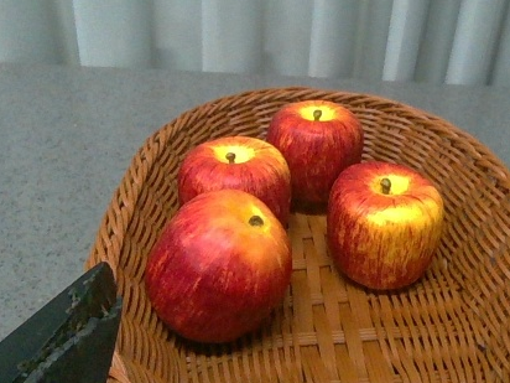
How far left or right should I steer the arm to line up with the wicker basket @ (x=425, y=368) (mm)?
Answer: Right: 70 millimetres.
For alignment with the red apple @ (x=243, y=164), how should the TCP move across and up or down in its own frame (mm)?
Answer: Left: 24 millimetres / down: 77 millimetres.
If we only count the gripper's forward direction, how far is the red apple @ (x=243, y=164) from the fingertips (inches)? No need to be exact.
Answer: Approx. 7 inches.
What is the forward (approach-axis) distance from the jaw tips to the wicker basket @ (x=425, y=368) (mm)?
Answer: Approx. 87 millimetres.
